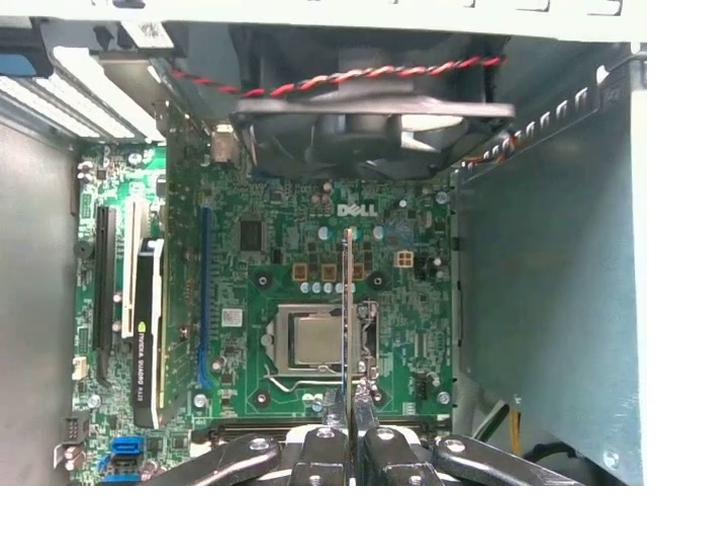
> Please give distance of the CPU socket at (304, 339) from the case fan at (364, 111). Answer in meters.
approx. 0.165 m
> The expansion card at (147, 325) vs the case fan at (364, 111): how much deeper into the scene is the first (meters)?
approx. 0.065 m
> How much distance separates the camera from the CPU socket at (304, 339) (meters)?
approx. 0.252 m
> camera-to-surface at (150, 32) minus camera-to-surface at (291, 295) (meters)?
approx. -0.144 m
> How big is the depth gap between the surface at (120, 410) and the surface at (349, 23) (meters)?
approx. 0.140 m
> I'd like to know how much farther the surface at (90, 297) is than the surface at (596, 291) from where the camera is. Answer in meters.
approx. 0.110 m
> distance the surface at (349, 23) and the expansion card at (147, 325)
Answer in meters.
approx. 0.154 m
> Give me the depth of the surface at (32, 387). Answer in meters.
approx. 0.218 m
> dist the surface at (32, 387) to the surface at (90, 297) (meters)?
approx. 0.059 m
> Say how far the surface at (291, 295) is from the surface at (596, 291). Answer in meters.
approx. 0.166 m
